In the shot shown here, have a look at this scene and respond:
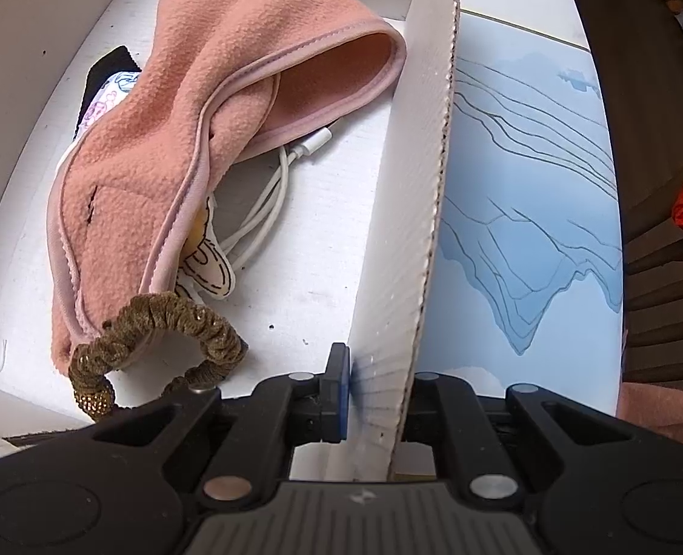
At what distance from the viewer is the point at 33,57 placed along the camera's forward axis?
18.5 cm

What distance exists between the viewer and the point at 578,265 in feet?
0.726

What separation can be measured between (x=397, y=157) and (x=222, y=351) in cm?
9.8

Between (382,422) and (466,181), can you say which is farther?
(466,181)

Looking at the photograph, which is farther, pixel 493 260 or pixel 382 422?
pixel 493 260

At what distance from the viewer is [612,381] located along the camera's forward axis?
0.206m

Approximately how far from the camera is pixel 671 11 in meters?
1.512

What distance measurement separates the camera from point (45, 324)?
7.25 inches

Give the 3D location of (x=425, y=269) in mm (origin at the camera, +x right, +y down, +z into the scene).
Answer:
(18, -2, 96)

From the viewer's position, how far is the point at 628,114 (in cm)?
122.2

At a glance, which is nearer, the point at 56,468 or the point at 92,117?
the point at 56,468

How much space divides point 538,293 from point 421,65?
0.417 ft

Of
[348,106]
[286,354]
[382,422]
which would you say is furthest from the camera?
[348,106]

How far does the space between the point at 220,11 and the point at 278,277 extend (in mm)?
124

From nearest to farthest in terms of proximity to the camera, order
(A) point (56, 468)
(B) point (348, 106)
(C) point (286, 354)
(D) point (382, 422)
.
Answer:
(A) point (56, 468) < (D) point (382, 422) < (C) point (286, 354) < (B) point (348, 106)

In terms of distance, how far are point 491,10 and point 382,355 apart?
0.917ft

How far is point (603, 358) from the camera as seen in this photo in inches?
8.20

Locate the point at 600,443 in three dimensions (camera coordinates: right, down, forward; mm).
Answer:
(45, 30, 67)

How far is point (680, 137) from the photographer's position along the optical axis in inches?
48.76

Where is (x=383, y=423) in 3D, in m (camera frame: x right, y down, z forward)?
(0.009, 0.032, 0.096)

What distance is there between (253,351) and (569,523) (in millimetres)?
161

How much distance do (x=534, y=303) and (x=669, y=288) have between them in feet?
1.414

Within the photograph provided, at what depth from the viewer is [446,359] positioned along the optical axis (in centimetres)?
20.0
